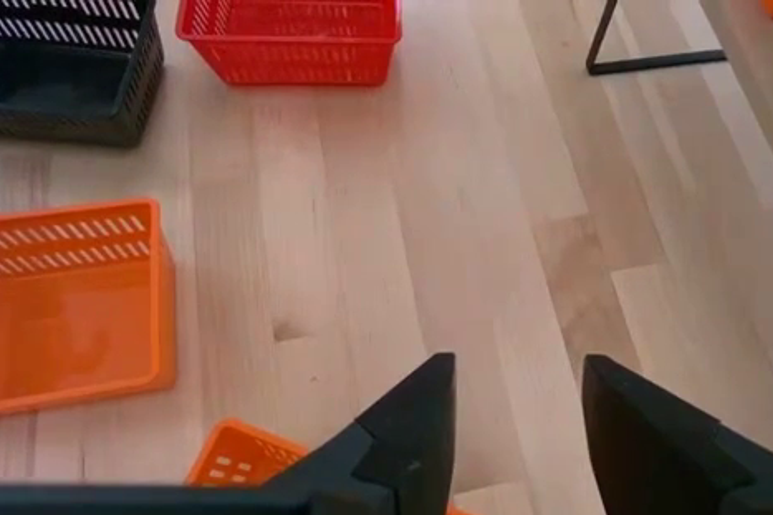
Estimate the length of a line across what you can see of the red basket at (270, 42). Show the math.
Actual size ≈ 14.1 cm
Edge pixels: (192, 43), (394, 43)
Size in pixels = 394 − 192 = 202 px
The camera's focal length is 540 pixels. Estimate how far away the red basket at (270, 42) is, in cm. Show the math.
Distance = focal length × actual size ÷ size in pixels = 540 × 14.1 ÷ 202 = 37.7 cm
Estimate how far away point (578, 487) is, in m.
0.34
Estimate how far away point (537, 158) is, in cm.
42.5
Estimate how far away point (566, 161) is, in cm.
42.6
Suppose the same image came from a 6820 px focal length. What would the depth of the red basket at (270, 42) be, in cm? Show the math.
Distance = focal length × actual size ÷ size in pixels = 6820 × 14.1 ÷ 202 = 476.0 cm
